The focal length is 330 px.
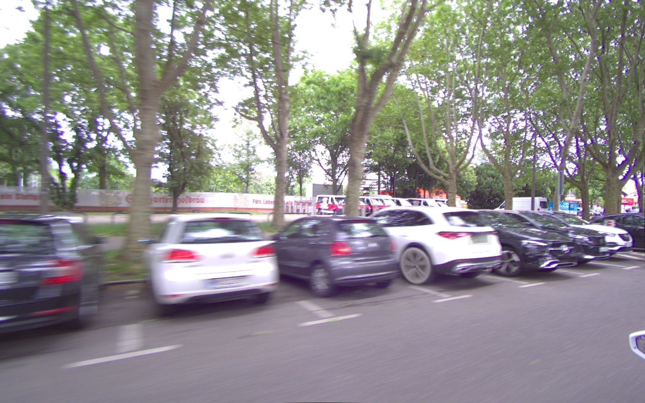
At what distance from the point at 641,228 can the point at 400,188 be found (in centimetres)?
3528

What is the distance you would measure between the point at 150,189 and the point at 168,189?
98.8ft

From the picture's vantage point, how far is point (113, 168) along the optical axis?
42077mm

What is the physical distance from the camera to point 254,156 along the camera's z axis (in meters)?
46.6

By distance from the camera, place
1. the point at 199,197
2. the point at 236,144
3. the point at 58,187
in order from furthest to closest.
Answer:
the point at 236,144 > the point at 199,197 > the point at 58,187

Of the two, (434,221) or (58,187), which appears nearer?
(434,221)

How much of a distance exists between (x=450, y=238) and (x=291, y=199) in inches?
1468

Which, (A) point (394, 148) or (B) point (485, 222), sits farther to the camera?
(A) point (394, 148)

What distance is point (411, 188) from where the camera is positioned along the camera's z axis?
50.0 meters

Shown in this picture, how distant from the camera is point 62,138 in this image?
27498mm

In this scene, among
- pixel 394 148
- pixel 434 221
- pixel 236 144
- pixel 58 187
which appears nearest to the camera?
pixel 434 221

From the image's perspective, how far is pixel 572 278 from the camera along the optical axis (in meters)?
7.39

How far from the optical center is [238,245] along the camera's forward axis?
4.80 metres

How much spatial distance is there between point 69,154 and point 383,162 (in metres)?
37.1

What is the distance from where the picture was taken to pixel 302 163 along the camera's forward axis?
149 feet

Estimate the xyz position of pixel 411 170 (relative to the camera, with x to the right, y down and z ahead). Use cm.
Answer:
(1344, -493, 5133)

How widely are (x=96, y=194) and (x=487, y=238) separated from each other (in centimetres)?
3720

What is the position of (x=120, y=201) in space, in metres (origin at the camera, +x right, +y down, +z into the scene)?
(-21.20, -0.21, 34.20)

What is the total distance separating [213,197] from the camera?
38.8 metres

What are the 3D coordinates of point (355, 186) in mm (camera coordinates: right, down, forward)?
(1116, -603, 12088)

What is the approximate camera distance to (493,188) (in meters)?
57.2

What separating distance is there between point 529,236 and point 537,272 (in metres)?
0.95

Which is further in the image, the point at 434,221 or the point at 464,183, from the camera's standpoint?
the point at 464,183
